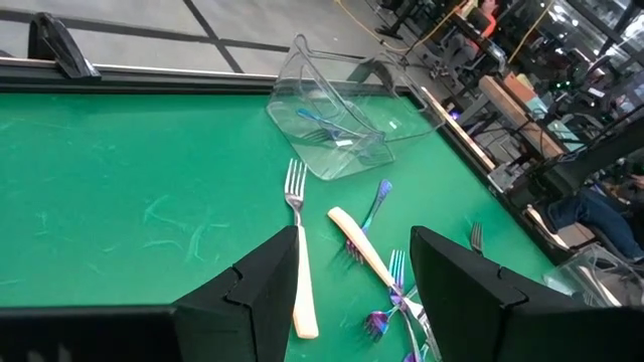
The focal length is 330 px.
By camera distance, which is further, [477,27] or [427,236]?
[477,27]

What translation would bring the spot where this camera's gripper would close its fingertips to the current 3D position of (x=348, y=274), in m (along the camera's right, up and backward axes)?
(0.015, -0.077, -0.239)

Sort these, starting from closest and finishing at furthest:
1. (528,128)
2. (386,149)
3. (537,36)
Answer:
(386,149) → (528,128) → (537,36)

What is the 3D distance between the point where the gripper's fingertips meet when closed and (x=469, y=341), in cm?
4.7

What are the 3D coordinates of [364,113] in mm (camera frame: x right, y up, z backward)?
(74, 134, -617)

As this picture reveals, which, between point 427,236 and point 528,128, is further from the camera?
point 528,128

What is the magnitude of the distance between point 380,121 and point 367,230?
29.4 cm

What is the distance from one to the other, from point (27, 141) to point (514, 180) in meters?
0.879

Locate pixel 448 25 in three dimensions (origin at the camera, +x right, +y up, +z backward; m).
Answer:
(1.471, 1.900, -3.871)

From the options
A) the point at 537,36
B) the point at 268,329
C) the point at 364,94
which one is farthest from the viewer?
the point at 537,36

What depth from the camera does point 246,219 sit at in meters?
0.318

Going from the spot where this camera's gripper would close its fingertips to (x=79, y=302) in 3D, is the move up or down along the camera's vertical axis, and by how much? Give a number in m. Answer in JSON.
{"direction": "down", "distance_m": 0.056}

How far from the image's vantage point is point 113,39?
150.8 centimetres

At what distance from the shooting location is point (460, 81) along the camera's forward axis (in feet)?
13.134

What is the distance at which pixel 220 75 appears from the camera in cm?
41.5

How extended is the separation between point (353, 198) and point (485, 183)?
1.477 feet

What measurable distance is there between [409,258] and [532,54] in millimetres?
4317

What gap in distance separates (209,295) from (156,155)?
282mm

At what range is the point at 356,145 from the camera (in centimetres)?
38.8

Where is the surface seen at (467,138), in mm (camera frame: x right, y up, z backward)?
(377, 122, -862)

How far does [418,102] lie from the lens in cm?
81.3

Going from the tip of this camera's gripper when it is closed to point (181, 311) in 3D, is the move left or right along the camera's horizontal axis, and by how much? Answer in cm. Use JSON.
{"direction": "left", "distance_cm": 2.6}

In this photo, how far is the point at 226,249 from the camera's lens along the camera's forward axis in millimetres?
286

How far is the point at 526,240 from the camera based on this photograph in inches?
26.94

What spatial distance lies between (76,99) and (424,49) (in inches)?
199.10

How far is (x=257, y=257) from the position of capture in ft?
0.262

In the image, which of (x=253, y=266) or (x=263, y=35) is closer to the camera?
(x=253, y=266)
